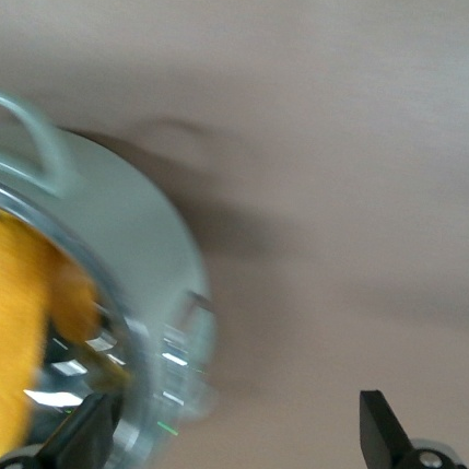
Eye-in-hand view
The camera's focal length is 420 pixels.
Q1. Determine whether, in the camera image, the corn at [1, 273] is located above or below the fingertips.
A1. Above.

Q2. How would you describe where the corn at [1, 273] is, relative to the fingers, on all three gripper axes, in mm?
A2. Left 132mm, up 35mm and forward 71mm.

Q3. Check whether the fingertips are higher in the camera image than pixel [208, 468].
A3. Yes.

